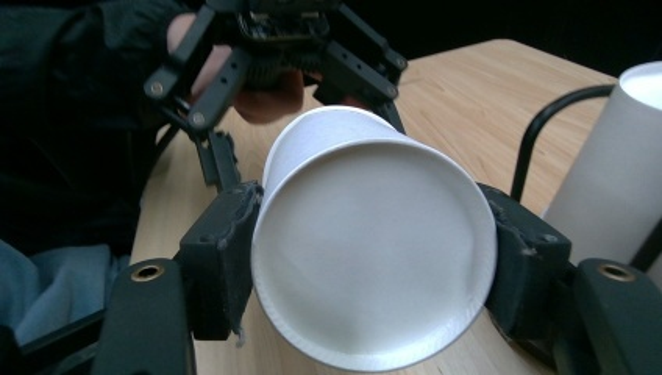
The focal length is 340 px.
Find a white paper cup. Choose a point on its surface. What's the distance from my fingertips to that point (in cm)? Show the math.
Where the fingertips would meet: at (357, 207), depth ≈ 11.2 cm
White paper cup: at (373, 261), depth ≈ 7.7 cm
Forward = object depth - fingertip depth = 7.7 - 11.2 = -3.5 cm
Right of the fingertips ≈ 0.1 cm
Down from the fingertips ≈ 1.0 cm
Distance = √(forward² + right² + down²) = √((-3.5)² + 0.1² + 1.0²) = 3.6 cm
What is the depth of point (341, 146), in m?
0.070
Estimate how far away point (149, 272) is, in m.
0.067
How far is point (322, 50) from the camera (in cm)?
18.9
